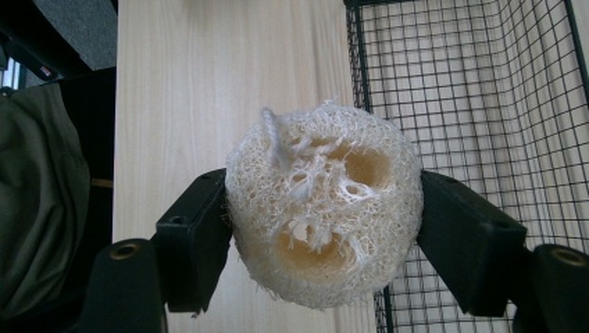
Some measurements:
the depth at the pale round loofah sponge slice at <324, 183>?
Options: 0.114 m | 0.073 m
0.073 m
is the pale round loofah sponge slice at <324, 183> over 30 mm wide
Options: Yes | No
Yes
